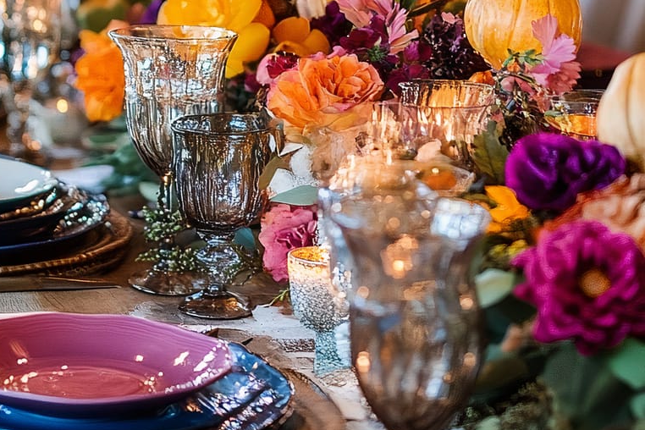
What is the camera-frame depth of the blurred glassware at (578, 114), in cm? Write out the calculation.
Edge pixels: (546, 114), (596, 114)
Real span across the line of sight ≈ 3.8 cm
Span in pixels = 596 - 546 = 50 px
Focal length ≈ 3010 px
Distance from the camera = focal length · real span / span in pixels = 3010 · 3.8 / 50 = 228.8 cm
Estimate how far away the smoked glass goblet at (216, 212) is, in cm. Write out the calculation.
Edge pixels: (224, 111), (233, 318)
Real span across the line of sight ≈ 15.7 cm
Span in pixels = √((233 - 224)² + (318 - 111)²) = 207 px
Distance from the camera = focal length · real span / span in pixels = 3010 · 15.7 / 207 = 228.3 cm
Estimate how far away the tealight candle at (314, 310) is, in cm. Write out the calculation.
Edge pixels: (303, 246), (328, 374)
Real span across the line of sight ≈ 9.6 cm
Span in pixels = √((328 - 303)² + (374 - 246)²) = 130 px
Distance from the camera = focal length · real span / span in pixels = 3010 · 9.6 / 130 = 222.3 cm
